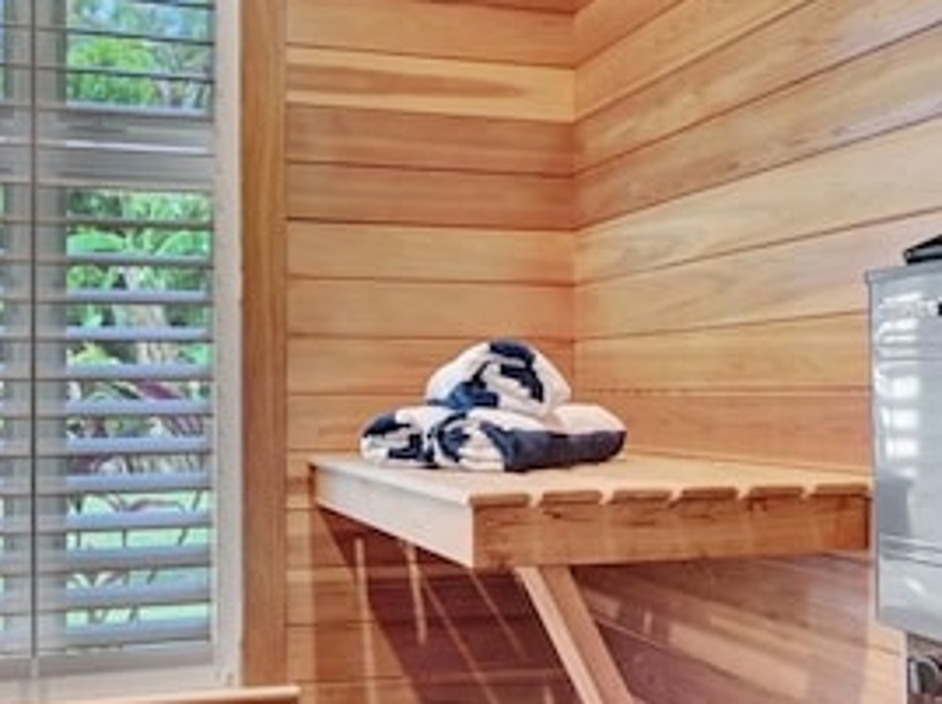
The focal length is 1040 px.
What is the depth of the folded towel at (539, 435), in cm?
151.5
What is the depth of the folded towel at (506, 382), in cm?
157.4
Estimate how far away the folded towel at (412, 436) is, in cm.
166.0
